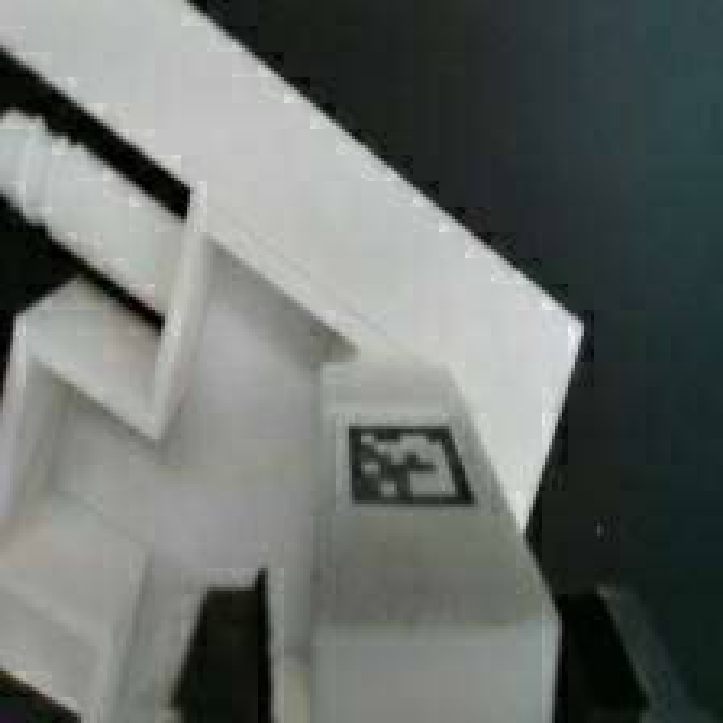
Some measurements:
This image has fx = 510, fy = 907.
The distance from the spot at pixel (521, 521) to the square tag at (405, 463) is 5.1 centimetres.
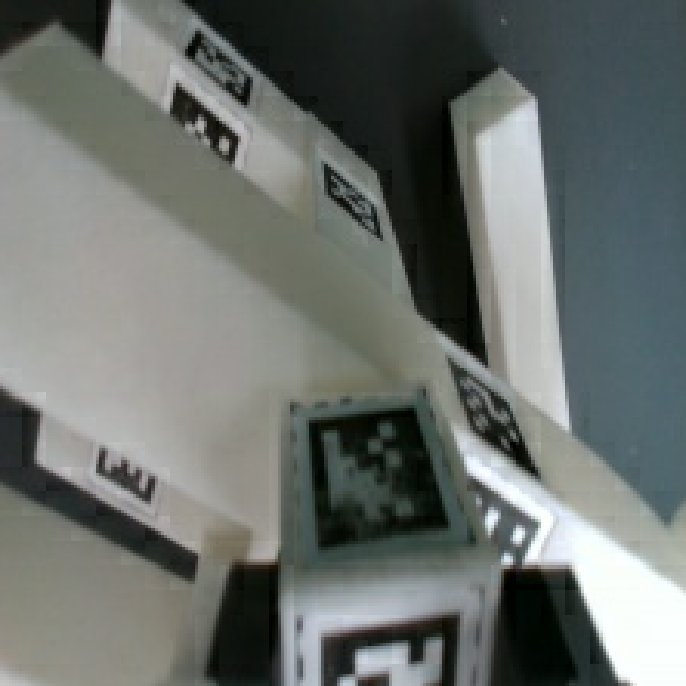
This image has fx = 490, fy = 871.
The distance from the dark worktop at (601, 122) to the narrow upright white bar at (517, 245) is 5.6 centimetres.
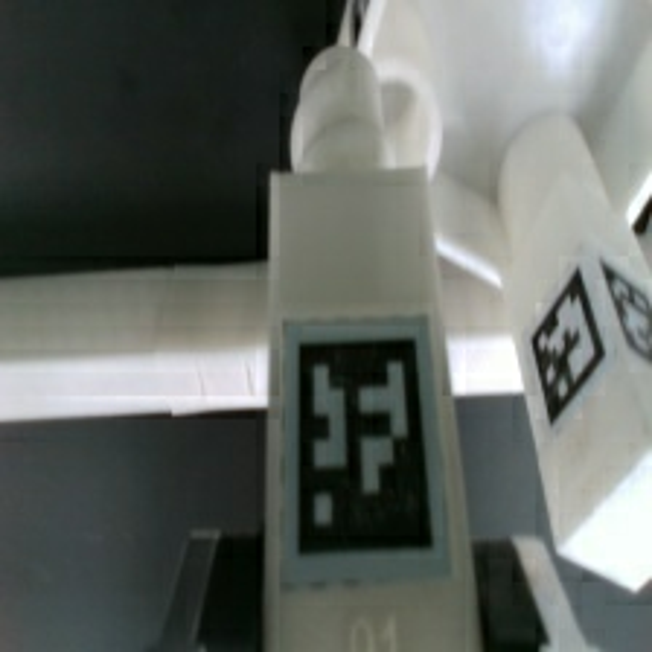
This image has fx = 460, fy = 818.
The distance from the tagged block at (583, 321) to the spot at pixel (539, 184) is 3.7 centimetres.
